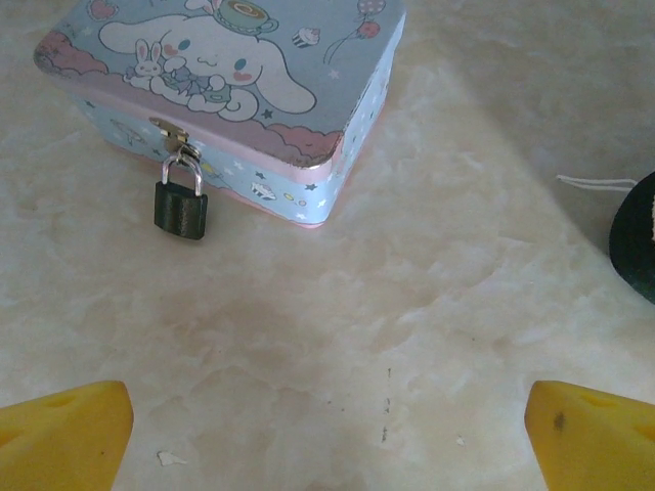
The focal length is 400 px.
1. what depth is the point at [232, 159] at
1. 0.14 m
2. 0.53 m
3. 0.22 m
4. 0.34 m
3
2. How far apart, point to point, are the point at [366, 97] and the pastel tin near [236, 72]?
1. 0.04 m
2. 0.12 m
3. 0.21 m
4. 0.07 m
4
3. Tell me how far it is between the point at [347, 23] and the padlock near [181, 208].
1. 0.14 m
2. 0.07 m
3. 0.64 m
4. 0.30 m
1
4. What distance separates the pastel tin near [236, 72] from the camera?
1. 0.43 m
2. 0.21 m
2
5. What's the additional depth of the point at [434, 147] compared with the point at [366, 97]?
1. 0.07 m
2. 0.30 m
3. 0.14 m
1
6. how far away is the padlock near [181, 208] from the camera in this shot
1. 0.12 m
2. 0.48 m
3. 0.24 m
3
